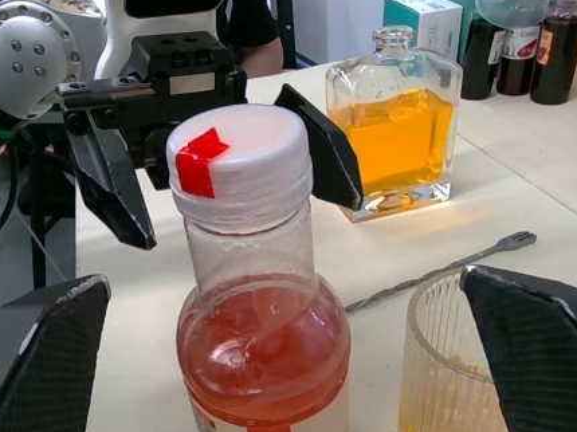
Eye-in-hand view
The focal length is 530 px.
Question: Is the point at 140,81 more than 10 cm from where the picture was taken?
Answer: yep

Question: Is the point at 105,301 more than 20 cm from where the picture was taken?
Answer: nope

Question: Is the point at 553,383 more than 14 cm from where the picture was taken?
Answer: nope

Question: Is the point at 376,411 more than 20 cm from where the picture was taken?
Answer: yep

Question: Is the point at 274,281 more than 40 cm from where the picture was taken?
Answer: nope

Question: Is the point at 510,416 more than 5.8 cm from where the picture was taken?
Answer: yep

